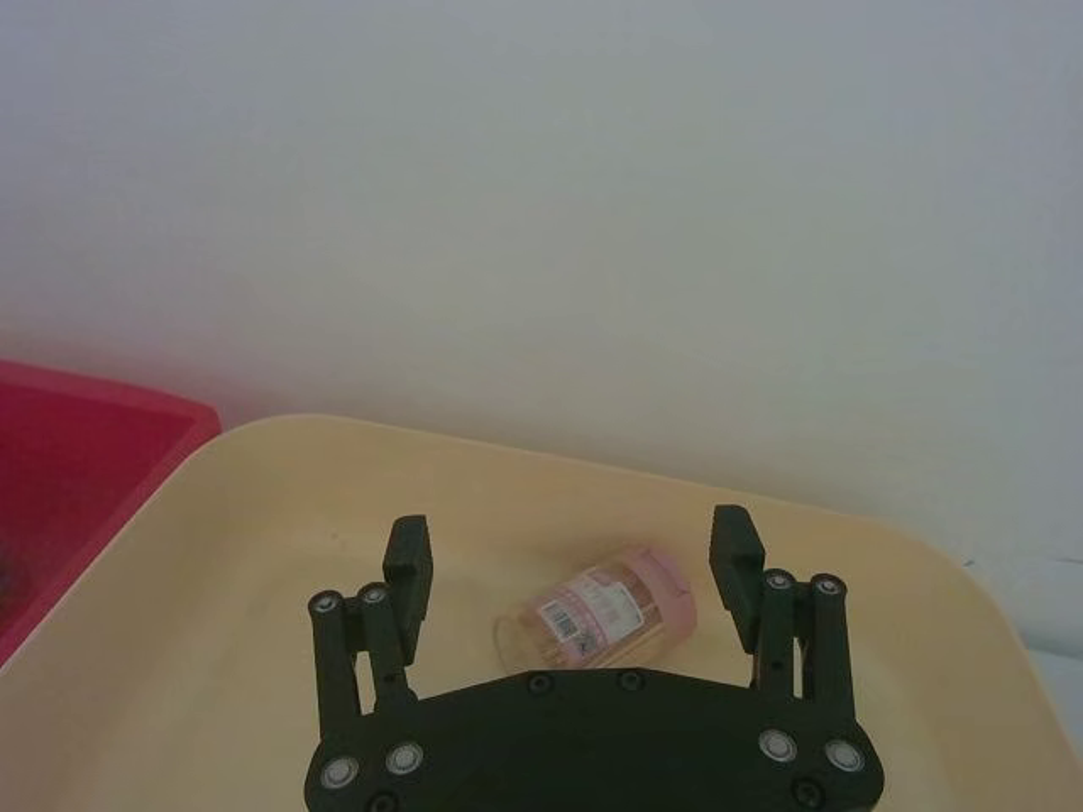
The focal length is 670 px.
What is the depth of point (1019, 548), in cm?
32.8
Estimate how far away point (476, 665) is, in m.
0.302
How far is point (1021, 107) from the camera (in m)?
0.218
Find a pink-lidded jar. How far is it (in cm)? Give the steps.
Pixel: (626, 609)
Edge pixels: (508, 673), (686, 579)
Apparent size = sqrt((686 - 508)**2 + (673 - 579)**2) = 201 px
Real size ~ 9.2 cm
Distance from the camera = focal length * real size / apparent size = 670 * 9.2 / 201 = 30.7 cm
